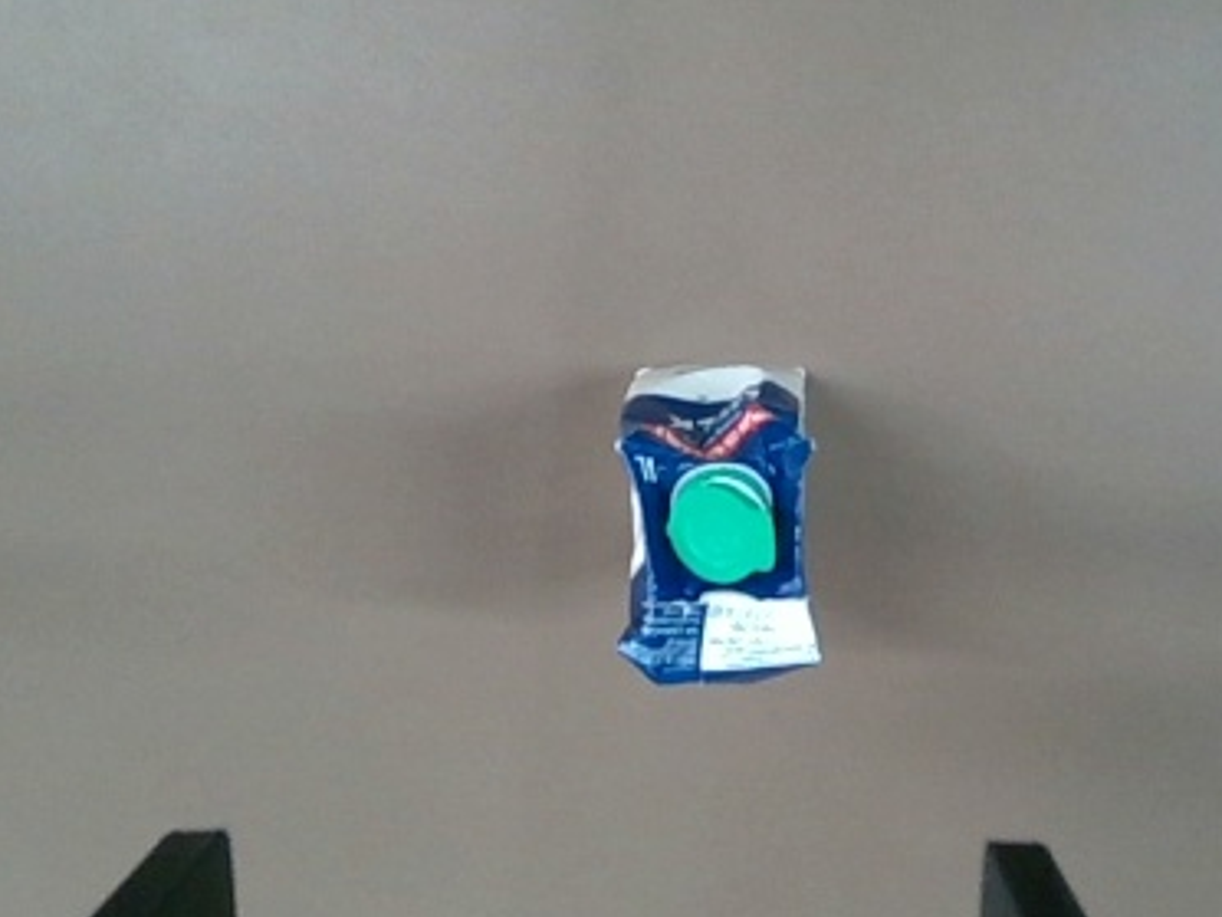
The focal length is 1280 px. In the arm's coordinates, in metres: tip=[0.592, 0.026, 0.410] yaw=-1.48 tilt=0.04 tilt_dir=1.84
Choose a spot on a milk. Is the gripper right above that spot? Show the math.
Milk: at (721, 527)
Spot straight below the gripper: (691, 512)
Error right in the image ≈ 0.010 m
Error up in the image ≈ -0.005 m
Image right, in the arm's axes = (cos(yaw), sin(yaw)) = (cos(-1.48), sin(-1.48)) = (0.091, -0.996)
Image up, in the arm's axes = (-sin(yaw), cos(yaw)) = (0.996, 0.091)
Move = error right × image right + error up × image up = 0.010 × (0.091, -0.996) + (-0.005) × (0.996, 0.091) = (-0.004, -0.010) m
Target = tip + move = (0.592, 0.026) + (-0.004, -0.010) = (0.588, 0.016) m
Distance to move = √((-0.004)² + (-0.010)²) = 0.011 m
Lined up (within 0.02 m)? 0.011 < 0.02, so yes
